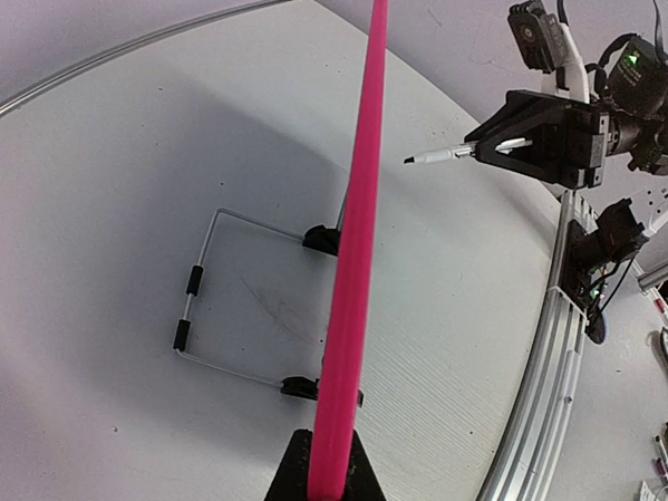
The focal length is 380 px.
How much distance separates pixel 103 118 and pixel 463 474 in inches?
22.67

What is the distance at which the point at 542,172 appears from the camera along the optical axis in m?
0.260

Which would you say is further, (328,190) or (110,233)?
(328,190)

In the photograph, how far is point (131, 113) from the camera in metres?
0.397

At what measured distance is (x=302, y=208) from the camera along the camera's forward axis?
426 mm

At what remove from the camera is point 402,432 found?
0.343 m

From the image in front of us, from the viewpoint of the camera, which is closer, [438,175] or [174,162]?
[174,162]

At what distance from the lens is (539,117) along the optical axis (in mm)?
238

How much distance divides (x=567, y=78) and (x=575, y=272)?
438 mm

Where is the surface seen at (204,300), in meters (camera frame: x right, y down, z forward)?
(-0.118, 0.046, 0.333)

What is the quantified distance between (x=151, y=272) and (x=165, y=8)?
453 mm

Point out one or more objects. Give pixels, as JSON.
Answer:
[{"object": "wire stand", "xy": [195, 280]}]

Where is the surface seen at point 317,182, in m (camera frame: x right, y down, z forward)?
(-0.020, -0.082, 0.452)

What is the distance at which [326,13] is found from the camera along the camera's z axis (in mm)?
697

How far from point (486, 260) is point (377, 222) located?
17.8cm

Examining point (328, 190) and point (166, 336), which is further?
point (328, 190)

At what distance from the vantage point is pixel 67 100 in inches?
14.52

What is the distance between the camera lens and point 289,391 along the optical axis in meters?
0.318
